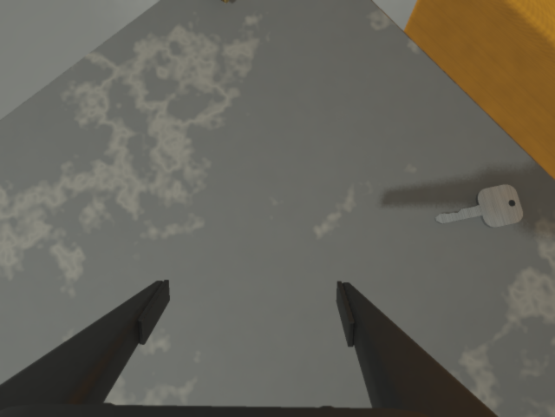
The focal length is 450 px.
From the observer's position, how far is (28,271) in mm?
262

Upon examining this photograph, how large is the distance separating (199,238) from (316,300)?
7.7 cm

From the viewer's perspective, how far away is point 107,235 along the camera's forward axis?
26.5 centimetres

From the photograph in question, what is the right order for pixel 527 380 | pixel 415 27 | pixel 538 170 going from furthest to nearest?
1. pixel 415 27
2. pixel 538 170
3. pixel 527 380

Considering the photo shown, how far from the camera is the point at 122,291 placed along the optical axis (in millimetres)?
259

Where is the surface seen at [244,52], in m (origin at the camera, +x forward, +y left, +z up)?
(0.286, 0.021, 0.100)

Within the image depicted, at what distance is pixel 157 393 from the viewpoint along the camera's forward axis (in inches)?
9.76

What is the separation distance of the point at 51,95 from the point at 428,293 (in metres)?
0.260

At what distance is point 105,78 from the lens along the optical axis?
11.21 inches

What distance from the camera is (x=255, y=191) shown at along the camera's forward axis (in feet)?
0.881

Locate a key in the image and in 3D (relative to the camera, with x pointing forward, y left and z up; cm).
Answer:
(490, 208), at (26.1, -12.4, 0.0)

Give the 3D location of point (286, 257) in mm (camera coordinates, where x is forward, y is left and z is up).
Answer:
(261, -5, -29)

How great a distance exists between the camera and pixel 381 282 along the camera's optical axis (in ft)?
0.842

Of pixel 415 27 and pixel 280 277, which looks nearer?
pixel 280 277

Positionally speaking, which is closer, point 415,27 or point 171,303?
point 171,303

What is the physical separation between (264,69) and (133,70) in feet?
0.274

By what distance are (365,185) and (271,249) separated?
6.8 centimetres

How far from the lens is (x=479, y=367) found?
0.247m
